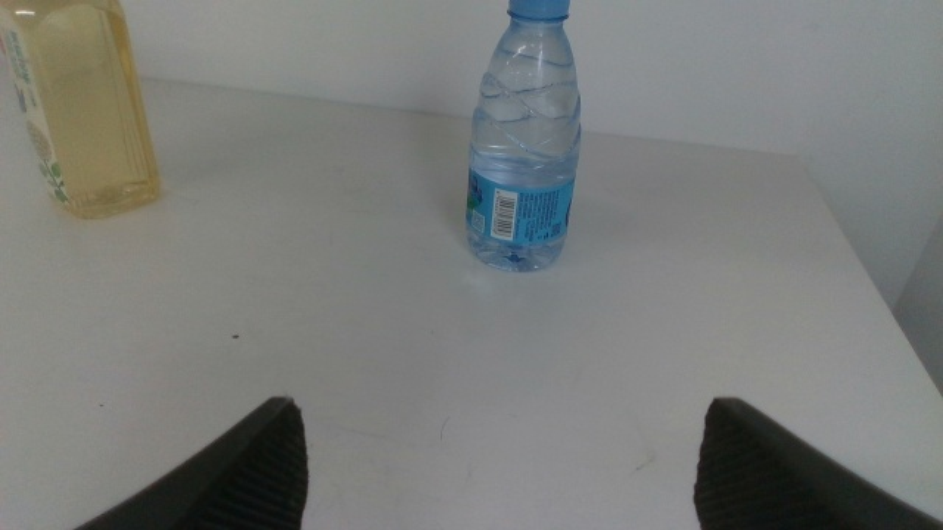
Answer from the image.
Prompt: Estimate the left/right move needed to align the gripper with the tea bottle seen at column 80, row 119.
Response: 24.5 cm left.

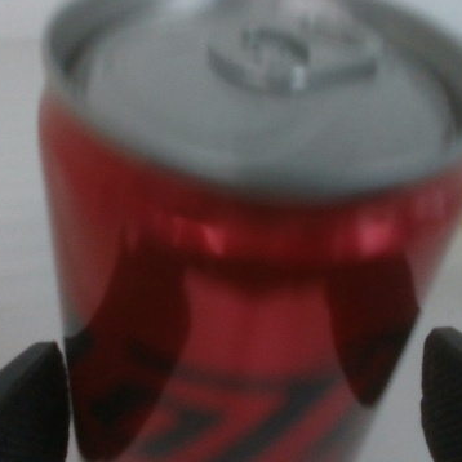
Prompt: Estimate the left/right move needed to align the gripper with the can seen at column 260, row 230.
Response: 1.1 cm right.

